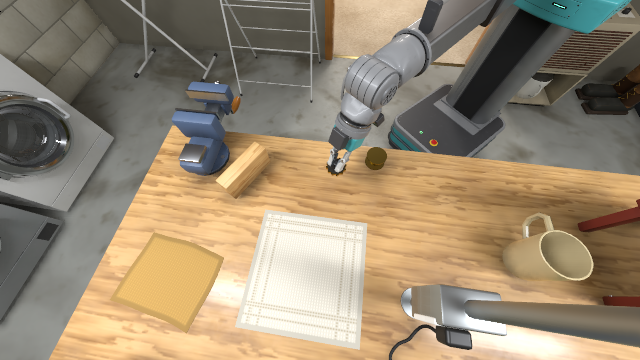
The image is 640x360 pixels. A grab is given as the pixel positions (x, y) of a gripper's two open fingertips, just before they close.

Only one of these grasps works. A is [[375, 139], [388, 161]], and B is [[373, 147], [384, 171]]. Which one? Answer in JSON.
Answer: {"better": "B", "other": "slips"}

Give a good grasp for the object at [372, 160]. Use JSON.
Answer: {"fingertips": [[362, 156], [387, 164]]}

